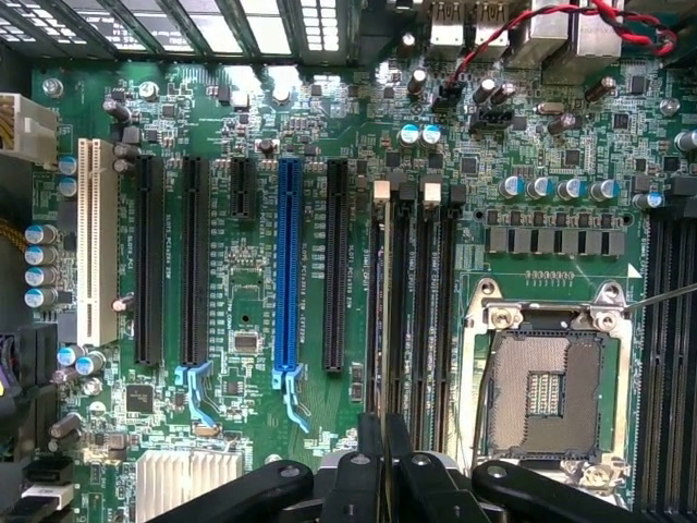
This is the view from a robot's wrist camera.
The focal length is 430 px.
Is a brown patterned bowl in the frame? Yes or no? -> No.
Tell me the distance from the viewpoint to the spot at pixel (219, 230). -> About 19.0 centimetres.
